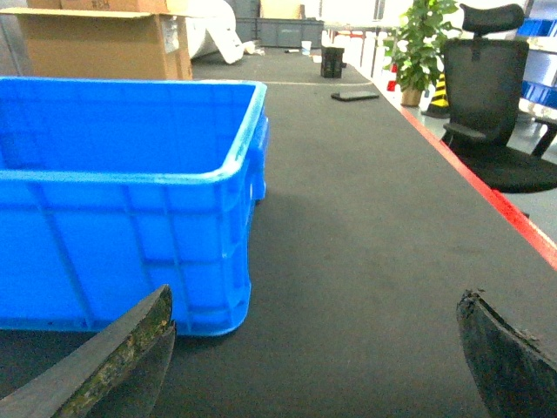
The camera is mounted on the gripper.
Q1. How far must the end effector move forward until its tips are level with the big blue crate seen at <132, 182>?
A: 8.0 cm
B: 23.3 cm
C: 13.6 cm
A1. C

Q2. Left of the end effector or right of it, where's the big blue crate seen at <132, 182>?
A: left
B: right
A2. A

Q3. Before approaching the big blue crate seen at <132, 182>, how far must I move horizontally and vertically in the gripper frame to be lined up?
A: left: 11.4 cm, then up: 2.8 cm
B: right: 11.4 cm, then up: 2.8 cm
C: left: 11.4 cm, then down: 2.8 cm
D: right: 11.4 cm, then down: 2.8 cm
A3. C

